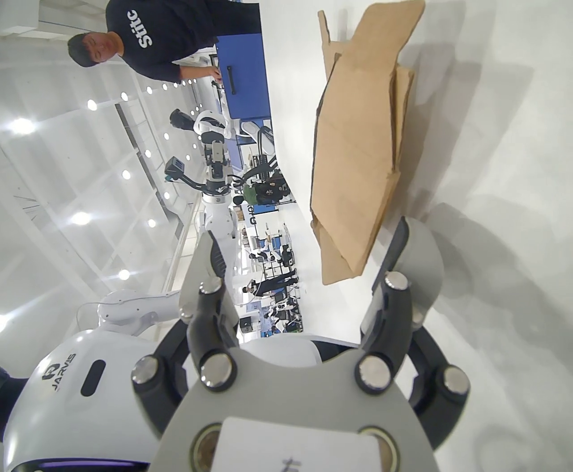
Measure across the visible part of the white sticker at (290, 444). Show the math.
Actual size ≈ 3.5 cm
Edge pixels: (217, 444), (378, 444)
Size in pixels = 378 − 217 = 161 px
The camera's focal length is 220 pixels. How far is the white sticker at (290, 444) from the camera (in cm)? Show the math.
Depth = focal length × actual size ÷ size in pixels = 220 × 3.5 ÷ 161 = 4.8 cm
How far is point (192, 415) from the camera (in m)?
0.051
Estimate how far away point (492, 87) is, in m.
0.076
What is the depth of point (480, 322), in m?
0.098
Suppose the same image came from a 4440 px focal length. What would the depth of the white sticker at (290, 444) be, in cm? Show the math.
Depth = focal length × actual size ÷ size in pixels = 4440 × 3.5 ÷ 161 = 96.5 cm
